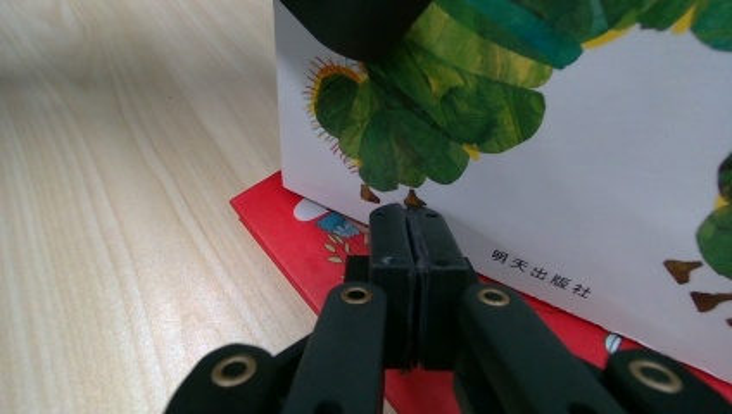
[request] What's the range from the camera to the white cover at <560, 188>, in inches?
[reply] 3.0 in
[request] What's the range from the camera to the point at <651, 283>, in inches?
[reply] 3.1 in
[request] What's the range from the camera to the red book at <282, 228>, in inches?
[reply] 4.8 in
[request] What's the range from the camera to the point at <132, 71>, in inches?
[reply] 7.5 in
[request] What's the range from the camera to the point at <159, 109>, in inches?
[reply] 6.8 in
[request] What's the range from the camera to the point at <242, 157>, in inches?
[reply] 6.1 in
